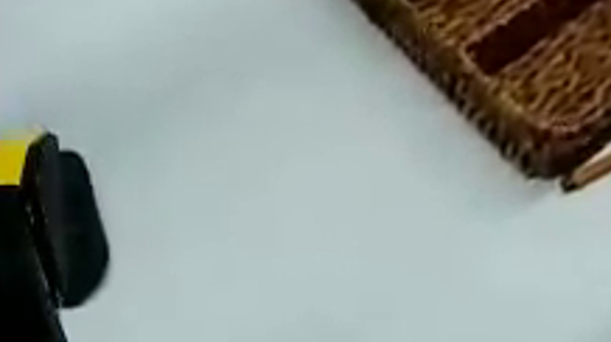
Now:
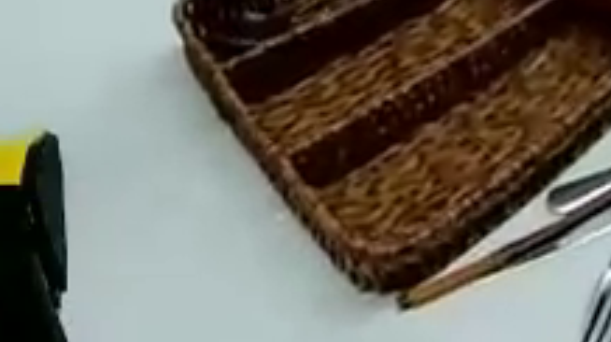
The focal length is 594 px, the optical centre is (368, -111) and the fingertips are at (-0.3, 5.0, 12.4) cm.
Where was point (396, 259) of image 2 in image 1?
[575, 139]
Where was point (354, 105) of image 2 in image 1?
[500, 3]
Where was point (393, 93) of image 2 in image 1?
out of view
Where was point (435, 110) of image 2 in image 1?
[575, 8]
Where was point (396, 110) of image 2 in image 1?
[545, 7]
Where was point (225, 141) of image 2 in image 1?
[375, 40]
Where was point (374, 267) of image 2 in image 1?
[552, 148]
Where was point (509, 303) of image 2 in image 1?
out of view
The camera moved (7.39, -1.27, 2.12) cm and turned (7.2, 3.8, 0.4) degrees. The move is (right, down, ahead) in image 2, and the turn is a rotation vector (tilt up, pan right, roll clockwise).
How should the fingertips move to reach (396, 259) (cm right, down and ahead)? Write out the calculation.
Same point in image 1: (575, 139)
Lens distortion: too large to triangulate
Estimated depth ≈ 23.8 cm
Right of the camera ≈ 1.3 cm
Down from the camera ≈ 17.3 cm
From the fingertips = (right, down, depth) - fingertips = (1.3, 17.3, 23.8) - (-0.3, 5.0, 12.4) = (1.6, 12.3, 11.4) cm
Is that point where the fingertips would close? no
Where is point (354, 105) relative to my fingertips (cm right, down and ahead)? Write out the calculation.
Same point in image 1: (500, 3)
Lens distortion: small
Without the rotation = (500, 3) rotated by (-7.2, -3.8, -0.4) degrees = (464, 80)
Shift in x = 464 - 354 = 110 px
Pixels from centre = 464 - 368 = 96 px
Depth = (focal length * move right - pixels from centre * move ahead) / shift = (594 * 7.39 - 96 * 2.12) / 110 = (4389.66 - 203.52) / 110 = 4186.14 / 110 = 38.1 cm
Right of the camera ≈ -1.0 cm
Down from the camera ≈ 14.5 cm
From the fingertips = (right, down, depth) - fingertips = (-1.0, 14.5, 38.1) - (-0.3, 5.0, 12.4) = (-0.7, 9.5, 25.7) cm
Is that point where the fingertips would close? no
